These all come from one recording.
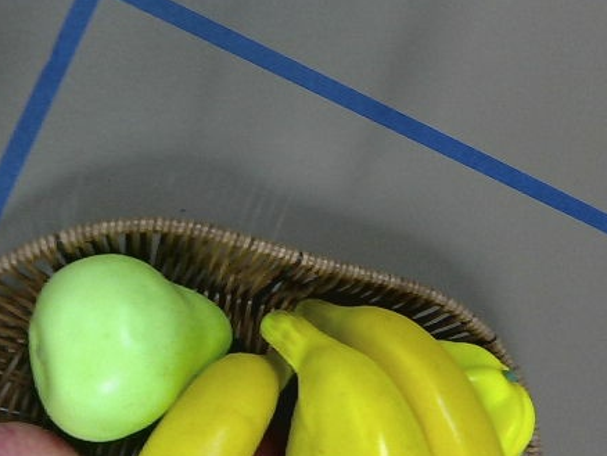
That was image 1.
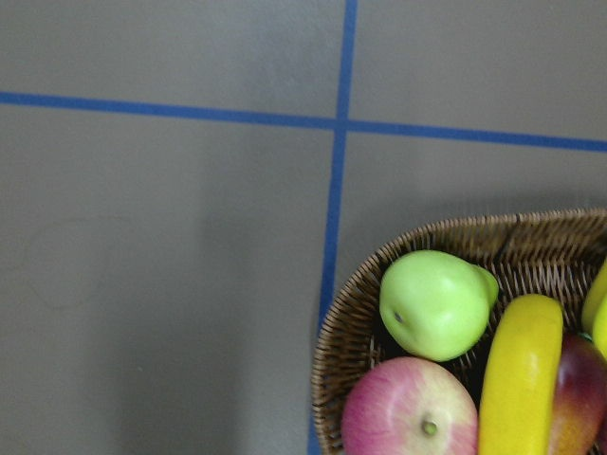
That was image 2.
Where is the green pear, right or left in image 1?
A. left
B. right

A

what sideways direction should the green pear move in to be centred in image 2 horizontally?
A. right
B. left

B

